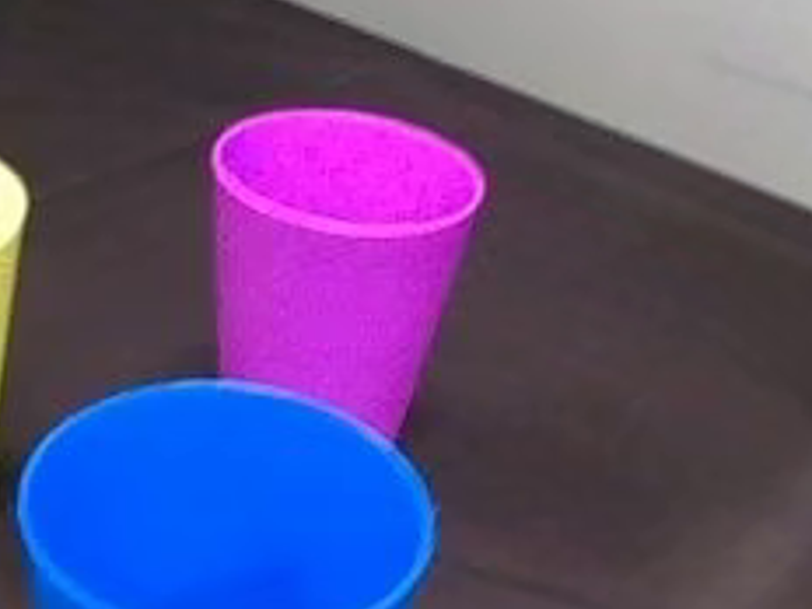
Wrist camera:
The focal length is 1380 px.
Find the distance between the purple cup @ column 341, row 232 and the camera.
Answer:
Close to 29.5 centimetres.
